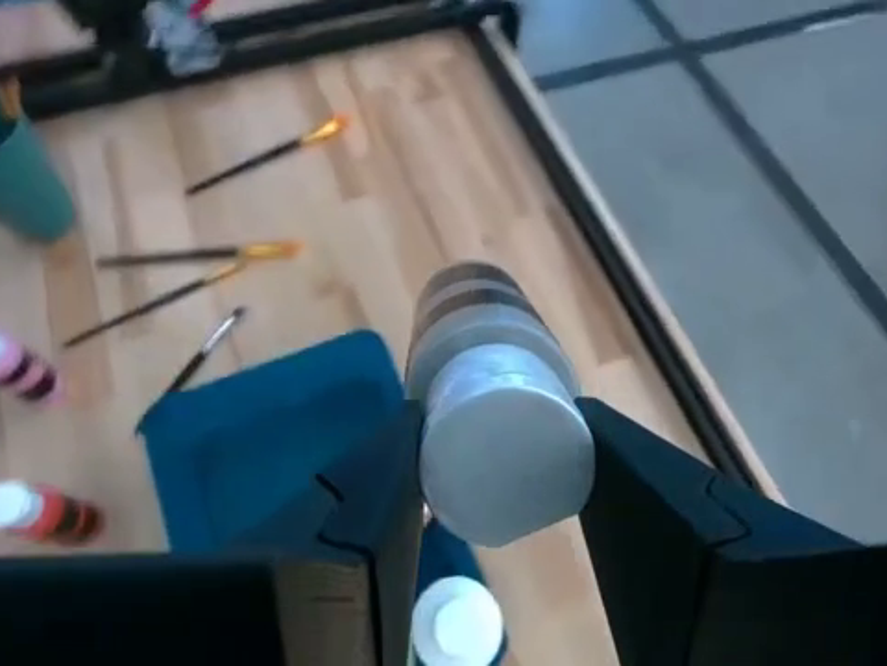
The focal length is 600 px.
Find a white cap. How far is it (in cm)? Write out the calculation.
Location: (10, 505)
Edges: (11, 481), (11, 528)
Apparent size = 528 - 481 = 47 px
Actual size ~ 2.8 cm
Depth = focal length * actual size / apparent size = 600 * 2.8 / 47 = 35.7 cm
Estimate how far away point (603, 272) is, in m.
0.584
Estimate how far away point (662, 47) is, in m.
2.002
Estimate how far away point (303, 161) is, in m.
0.618
